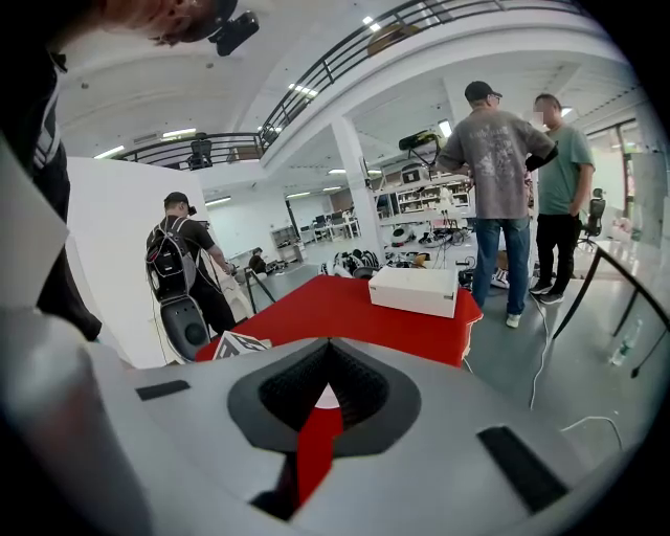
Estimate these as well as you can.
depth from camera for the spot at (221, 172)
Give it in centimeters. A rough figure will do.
279 centimeters

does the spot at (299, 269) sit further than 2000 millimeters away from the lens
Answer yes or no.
Yes

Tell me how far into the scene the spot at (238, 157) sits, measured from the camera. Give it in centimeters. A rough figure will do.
324 centimeters

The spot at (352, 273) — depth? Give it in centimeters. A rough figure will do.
225 centimeters

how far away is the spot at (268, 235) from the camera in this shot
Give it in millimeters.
4703 millimeters

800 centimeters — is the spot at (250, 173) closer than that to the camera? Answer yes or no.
Yes

